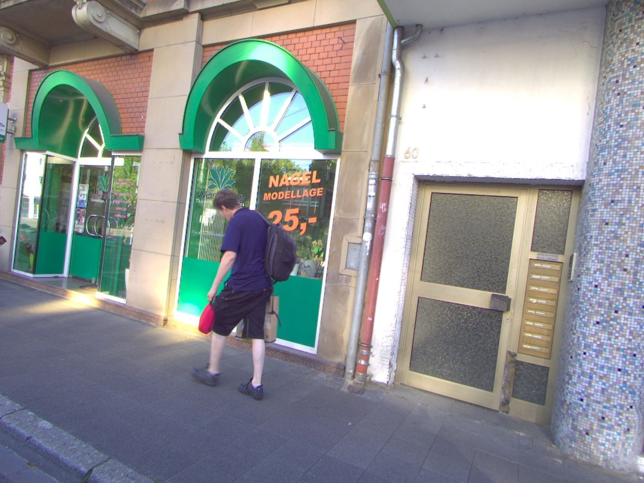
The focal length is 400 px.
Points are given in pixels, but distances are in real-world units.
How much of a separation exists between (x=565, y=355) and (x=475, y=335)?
0.79m

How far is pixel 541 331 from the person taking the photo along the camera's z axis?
390 cm

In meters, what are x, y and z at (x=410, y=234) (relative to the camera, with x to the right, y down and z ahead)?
(0.95, -0.08, 4.34)

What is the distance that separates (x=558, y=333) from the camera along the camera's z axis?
3816 mm

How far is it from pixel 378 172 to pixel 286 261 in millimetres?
1485

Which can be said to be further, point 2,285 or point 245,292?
point 2,285

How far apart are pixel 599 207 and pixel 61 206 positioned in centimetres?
1020

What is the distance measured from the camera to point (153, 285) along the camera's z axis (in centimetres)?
557

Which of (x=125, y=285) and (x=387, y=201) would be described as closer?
(x=387, y=201)

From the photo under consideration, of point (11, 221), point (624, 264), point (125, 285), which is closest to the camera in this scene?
point (624, 264)

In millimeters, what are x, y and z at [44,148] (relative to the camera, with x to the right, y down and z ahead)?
(-5026, -1622, 7033)

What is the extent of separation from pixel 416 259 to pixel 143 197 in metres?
4.00

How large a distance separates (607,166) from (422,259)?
5.96 ft

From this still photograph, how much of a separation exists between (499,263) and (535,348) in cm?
84

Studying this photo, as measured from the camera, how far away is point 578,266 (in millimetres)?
3505

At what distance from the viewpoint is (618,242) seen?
3156 mm

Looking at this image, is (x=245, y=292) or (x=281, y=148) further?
(x=281, y=148)

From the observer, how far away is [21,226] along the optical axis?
7469 millimetres

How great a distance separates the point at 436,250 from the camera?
4331mm

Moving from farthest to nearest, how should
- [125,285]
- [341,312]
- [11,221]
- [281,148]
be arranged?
[11,221]
[125,285]
[281,148]
[341,312]

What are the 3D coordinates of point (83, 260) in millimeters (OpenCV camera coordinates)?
(-4547, 347, 7385)

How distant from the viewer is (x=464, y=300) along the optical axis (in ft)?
13.8

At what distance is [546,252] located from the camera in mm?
3889
